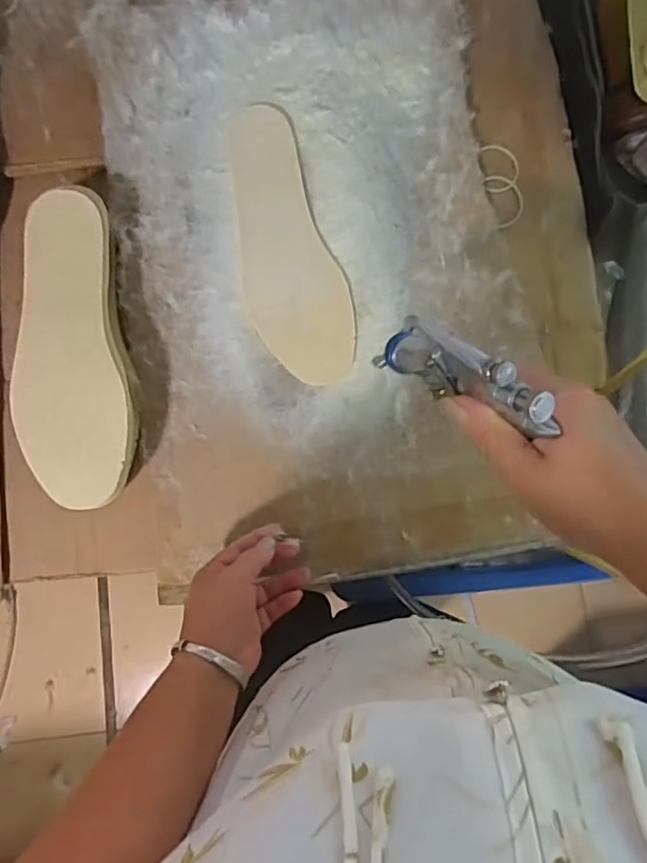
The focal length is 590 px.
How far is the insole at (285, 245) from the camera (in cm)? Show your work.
Edge pixels: (234, 114), (331, 385)
True size ≈ 26.7 cm
Size in pixels = sqrt((331 - 234)^2 + (385 - 114)^2) = 288 px
Depth = focal length * true size / size in pixels = 590 * 26.7 / 288 = 54.7 cm
